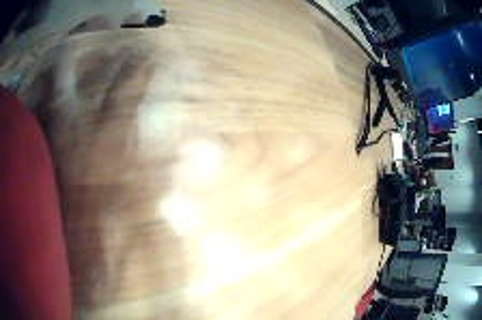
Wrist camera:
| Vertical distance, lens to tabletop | 3.3 inches. |
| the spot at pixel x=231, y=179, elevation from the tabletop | 0.0 inches. |
